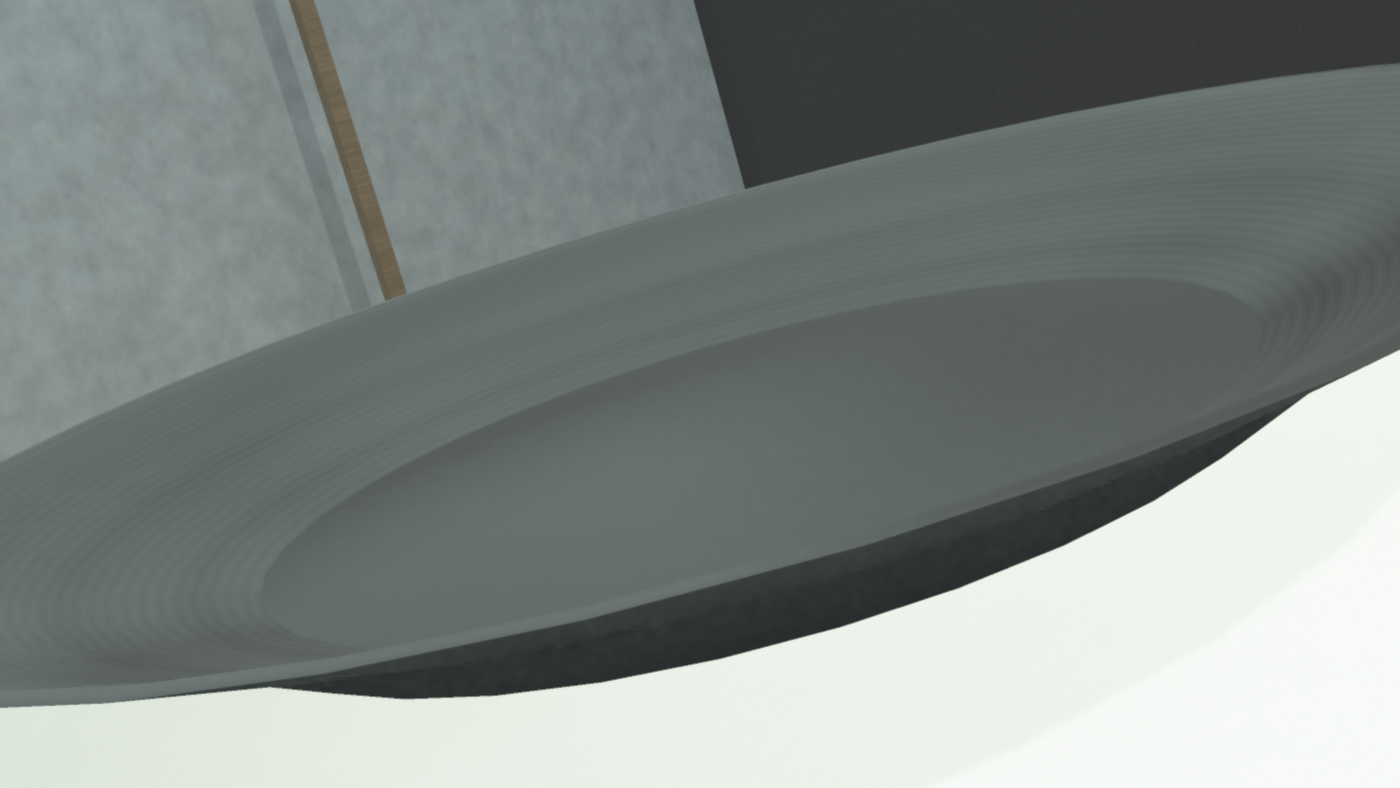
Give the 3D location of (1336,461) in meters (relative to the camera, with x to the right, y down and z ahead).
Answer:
(0.061, 0.006, 0.177)

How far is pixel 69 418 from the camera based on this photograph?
3160 mm

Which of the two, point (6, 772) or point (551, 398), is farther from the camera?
point (551, 398)

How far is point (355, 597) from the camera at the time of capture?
0.211 meters

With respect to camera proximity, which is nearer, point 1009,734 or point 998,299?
point 1009,734

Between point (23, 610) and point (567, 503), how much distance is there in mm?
63

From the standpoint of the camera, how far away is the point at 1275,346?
0.203 m

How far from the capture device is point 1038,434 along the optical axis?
198mm

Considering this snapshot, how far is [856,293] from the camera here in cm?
29.7

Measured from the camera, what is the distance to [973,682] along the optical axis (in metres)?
0.150

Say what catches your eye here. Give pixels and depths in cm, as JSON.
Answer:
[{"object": "plate", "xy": [720, 413], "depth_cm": 24.9}]

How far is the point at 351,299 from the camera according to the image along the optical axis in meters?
3.631

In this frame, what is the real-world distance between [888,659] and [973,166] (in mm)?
169

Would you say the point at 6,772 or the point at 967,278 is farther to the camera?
the point at 967,278

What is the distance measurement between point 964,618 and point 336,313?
3519mm

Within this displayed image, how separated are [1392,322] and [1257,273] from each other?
6.4 centimetres

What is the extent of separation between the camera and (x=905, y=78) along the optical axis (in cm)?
417.9

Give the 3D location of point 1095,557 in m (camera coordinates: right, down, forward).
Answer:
(0.036, 0.015, 0.170)
